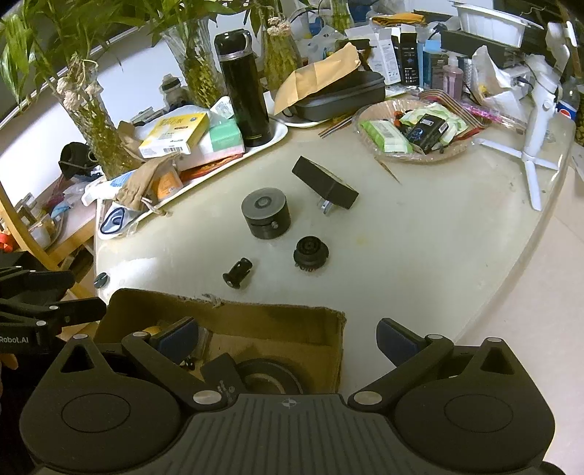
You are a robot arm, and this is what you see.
> How far does the black tape roll located at (272,376) lie from the point of view of this shot?
224 millimetres
> how about the box located at (234,314), is it farther than 110 millimetres from the camera
Reply YES or NO.
YES
> Is point (474,288) farther from the camera than point (207,163)? Reply YES or NO.
NO
